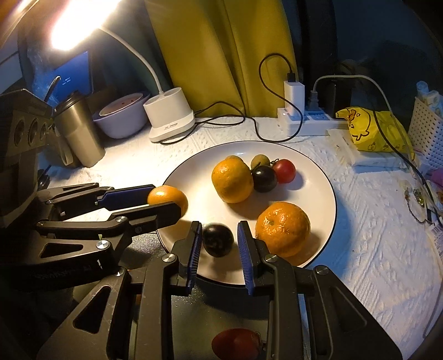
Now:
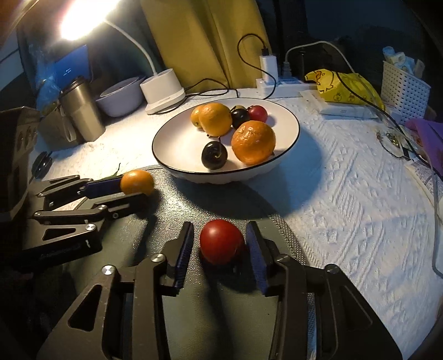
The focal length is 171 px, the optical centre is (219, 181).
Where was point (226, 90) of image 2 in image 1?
[242, 119]
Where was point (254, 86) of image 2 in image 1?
[275, 115]
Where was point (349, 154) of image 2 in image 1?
[378, 227]
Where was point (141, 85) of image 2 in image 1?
[145, 105]
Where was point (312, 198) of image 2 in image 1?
hidden
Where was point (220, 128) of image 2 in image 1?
[239, 195]
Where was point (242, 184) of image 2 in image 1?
hidden
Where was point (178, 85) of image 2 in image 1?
[187, 108]
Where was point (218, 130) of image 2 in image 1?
[237, 197]
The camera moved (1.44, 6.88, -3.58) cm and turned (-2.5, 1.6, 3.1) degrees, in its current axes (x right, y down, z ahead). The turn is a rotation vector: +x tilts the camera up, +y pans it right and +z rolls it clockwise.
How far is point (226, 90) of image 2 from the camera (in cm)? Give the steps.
In image 1: (242, 119)
Lens distortion: too large to triangulate
Depth by eye ≈ 36.7 cm
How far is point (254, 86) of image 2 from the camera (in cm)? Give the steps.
In image 1: (275, 115)
Lens distortion: too large to triangulate
Depth by eye ≈ 35.1 cm
